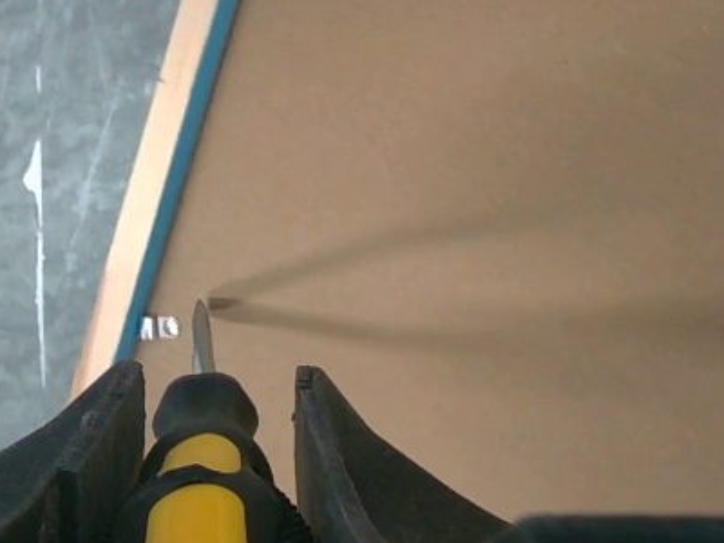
1. Estimate depth: point (210, 294). Measure in cm.
About 26.6 cm.
2. Depth reading at point (272, 382) (cm)?
About 25.8 cm.
3. What's the distance from my viewpoint to point (695, 167) (cm)?
About 21.1 cm.
